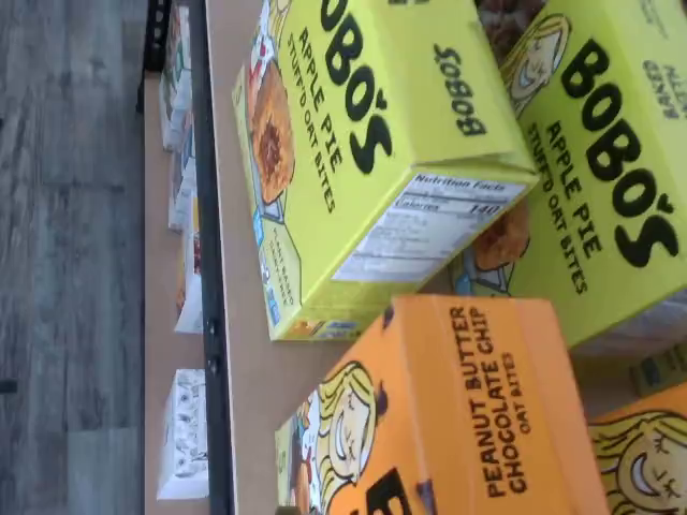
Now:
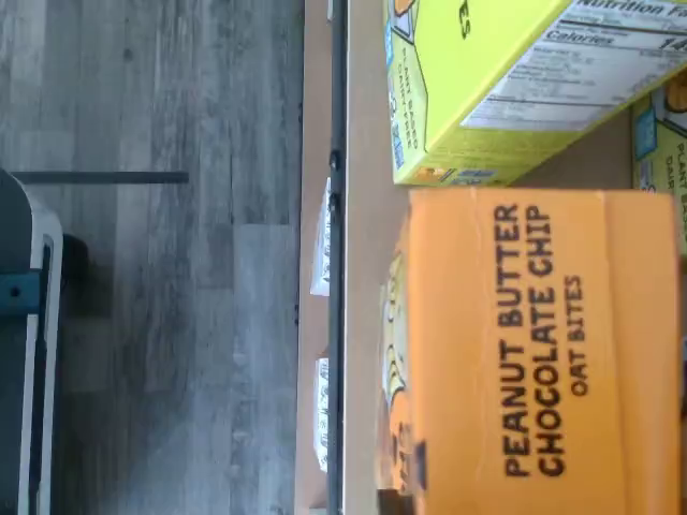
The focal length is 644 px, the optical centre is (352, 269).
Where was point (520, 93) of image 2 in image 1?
[377, 250]
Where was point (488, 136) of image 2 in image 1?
[352, 289]
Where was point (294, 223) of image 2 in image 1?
[136, 425]
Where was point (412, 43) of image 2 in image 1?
[283, 223]
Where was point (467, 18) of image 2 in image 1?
[332, 198]
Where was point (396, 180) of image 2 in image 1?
[273, 337]
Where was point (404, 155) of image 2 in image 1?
[280, 312]
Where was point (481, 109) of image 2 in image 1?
[348, 264]
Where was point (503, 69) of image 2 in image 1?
[366, 229]
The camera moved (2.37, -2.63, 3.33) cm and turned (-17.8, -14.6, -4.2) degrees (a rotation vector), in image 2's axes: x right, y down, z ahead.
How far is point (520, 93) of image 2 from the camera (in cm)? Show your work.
Same point in image 1: (377, 250)
Lens distortion: small
Corrected for the turn = (377, 250) rotated by (17.8, 14.6, 4.2) degrees = (564, 43)
Parallax in y = 43 - 93 = -50 px
Pixels from centre = 43 - 269 = -226 px
Depth = (focal length * move down - pixels from centre * move ahead) / parallax = (644 * (-2.63) - (-226) * 3.33) / (-50) = (-1693.72 - (-752.58)) / (-50) = -941.14 / (-50) = 18.8 cm
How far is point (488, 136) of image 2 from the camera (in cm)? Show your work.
Same point in image 1: (352, 289)
Lens distortion: small
Corrected for the turn = (352, 289) rotated by (17.8, 14.6, 4.2) degrees = (531, 87)
Parallax in y = 87 - 136 = -49 px
Pixels from centre = 87 - 269 = -182 px
Depth = (focal length * move down - pixels from centre * move ahead) / parallax = (644 * (-2.63) - (-182) * 3.33) / (-49) = (-1693.72 - (-606.06)) / (-49) = -1087.66 / (-49) = 22.2 cm
